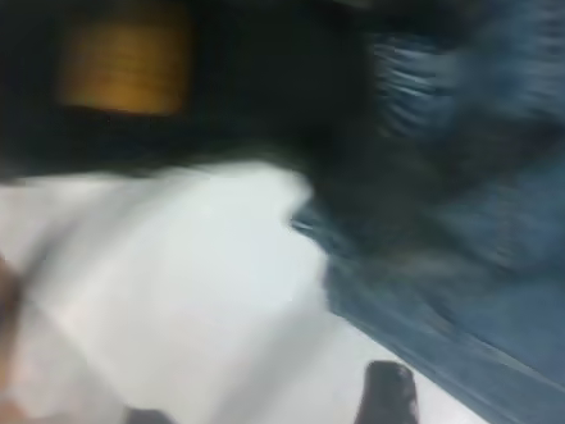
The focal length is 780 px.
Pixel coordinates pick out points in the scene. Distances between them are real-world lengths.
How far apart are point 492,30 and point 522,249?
0.105 m

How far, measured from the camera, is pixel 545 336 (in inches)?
14.09

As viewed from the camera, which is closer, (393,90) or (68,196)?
(393,90)

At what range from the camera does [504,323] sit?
0.373 m

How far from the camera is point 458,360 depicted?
0.413 m

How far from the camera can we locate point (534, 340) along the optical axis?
362mm

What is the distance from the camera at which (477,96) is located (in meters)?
0.376

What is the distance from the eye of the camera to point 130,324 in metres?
0.701

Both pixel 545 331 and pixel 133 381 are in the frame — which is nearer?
pixel 545 331

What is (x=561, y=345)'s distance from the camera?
35.1 centimetres

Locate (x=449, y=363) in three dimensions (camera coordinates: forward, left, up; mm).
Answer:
(422, -91, -83)

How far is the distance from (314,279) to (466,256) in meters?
0.154

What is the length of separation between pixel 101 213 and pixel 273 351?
0.273 meters

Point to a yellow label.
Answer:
[128, 51]

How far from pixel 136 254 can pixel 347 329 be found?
0.266 meters

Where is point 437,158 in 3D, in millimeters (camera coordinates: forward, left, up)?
(393, -79, 27)

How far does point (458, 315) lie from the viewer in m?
0.392

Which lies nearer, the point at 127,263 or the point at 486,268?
the point at 486,268
